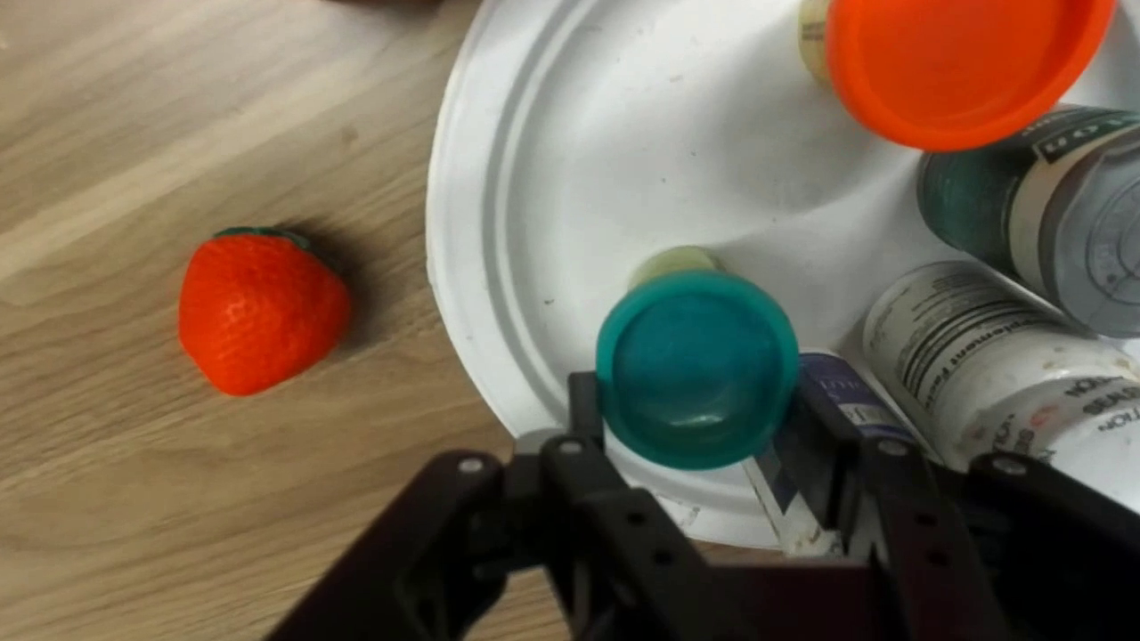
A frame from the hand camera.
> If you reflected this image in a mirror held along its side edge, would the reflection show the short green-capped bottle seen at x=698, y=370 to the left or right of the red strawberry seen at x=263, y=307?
left
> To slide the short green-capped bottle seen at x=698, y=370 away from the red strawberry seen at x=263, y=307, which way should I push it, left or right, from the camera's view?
right
